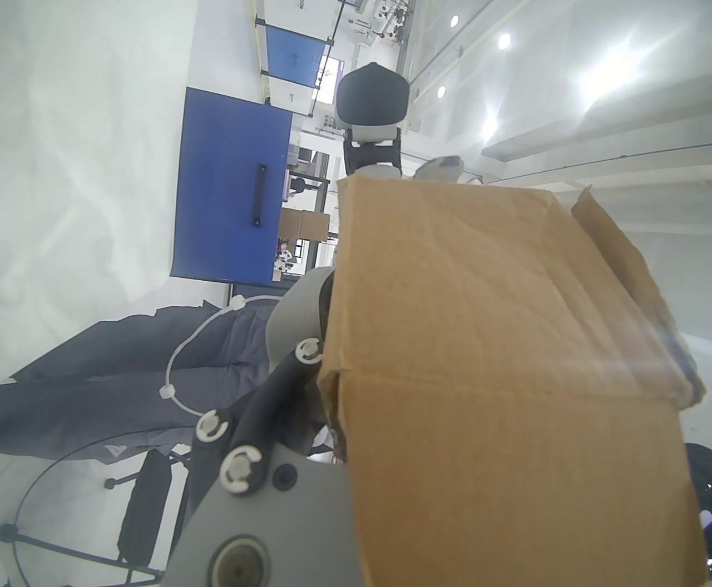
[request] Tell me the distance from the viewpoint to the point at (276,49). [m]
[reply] 3.934 m.
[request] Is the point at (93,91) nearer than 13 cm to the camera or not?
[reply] Nope.
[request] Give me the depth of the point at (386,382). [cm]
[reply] 5.9 cm.
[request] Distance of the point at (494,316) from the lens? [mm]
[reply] 69 mm.
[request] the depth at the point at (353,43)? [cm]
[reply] 527.3 cm.
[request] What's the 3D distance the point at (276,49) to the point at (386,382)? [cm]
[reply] 554.6 cm.
